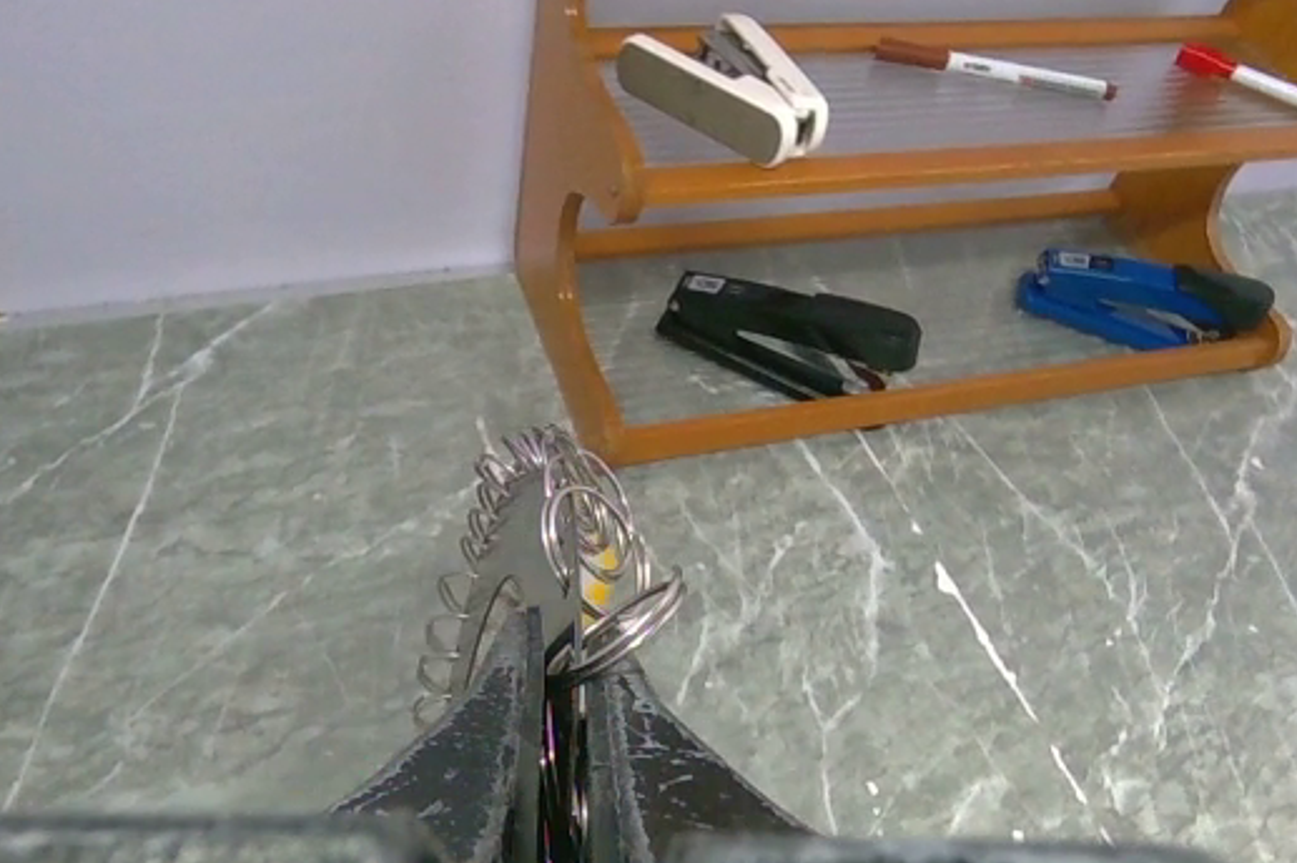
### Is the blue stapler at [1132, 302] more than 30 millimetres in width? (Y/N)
Y.

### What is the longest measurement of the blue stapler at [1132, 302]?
~156 millimetres.

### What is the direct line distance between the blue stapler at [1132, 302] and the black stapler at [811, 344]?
~251 millimetres.

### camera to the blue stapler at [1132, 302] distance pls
~656 millimetres.

